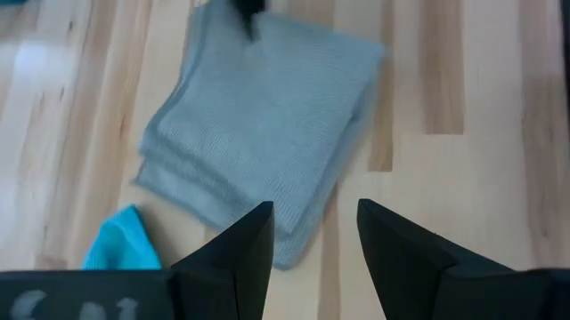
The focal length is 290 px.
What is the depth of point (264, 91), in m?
0.222
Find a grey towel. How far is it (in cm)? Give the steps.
Position in the image: (254, 128)
Opposite edges: (214, 226), (297, 23)
Apparent span = sqrt((297 - 214)**2 + (226 - 23)**2) = 219 px
Physical span ~ 16.9 cm
Depth = focal length * physical span / apparent span = 290 * 16.9 / 219 = 22.4 cm
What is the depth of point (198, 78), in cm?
23.9
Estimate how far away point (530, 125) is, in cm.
17.2
